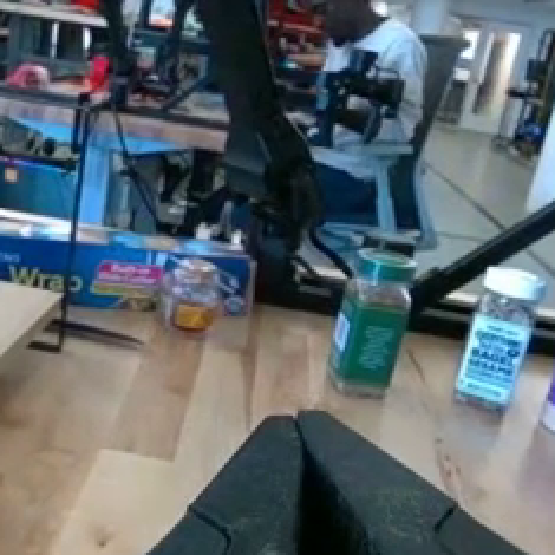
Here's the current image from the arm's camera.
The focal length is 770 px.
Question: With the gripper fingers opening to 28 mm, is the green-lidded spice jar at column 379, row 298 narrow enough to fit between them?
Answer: Nope.

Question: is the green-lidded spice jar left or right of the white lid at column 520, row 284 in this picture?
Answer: Left.

